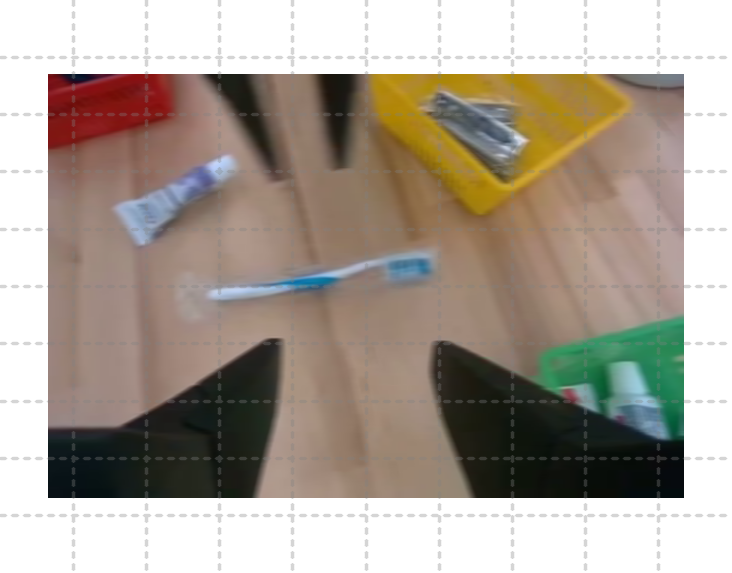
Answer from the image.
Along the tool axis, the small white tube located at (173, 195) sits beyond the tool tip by 20 cm.
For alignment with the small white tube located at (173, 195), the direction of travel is left.
